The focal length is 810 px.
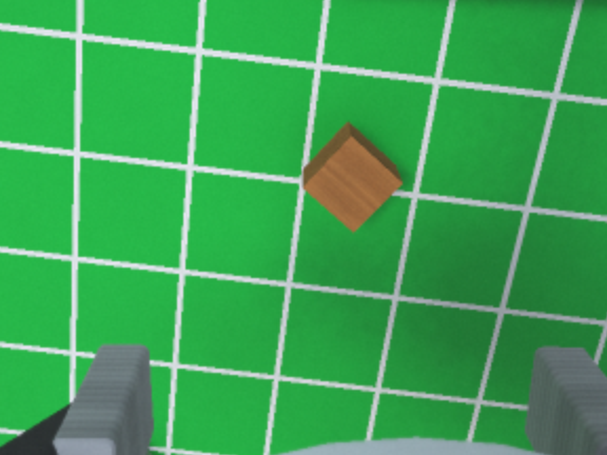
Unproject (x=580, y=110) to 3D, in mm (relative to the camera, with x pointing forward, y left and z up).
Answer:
(255, -86, 36)

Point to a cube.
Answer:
(350, 177)

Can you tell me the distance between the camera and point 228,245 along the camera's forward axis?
10.65 inches

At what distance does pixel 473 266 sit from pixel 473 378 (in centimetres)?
4.3

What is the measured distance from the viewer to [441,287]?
27.5 cm

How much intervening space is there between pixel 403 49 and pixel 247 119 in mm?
52

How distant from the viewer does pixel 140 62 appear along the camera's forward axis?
0.823ft

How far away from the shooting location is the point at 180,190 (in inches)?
10.41

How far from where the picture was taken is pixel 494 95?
254mm

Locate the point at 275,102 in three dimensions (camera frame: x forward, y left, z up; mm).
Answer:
(255, 9, 39)

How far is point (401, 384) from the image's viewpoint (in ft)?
0.944

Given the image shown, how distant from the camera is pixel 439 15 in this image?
9.69 inches

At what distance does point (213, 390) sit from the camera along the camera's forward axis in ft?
0.949

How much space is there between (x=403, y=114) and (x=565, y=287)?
0.082 meters
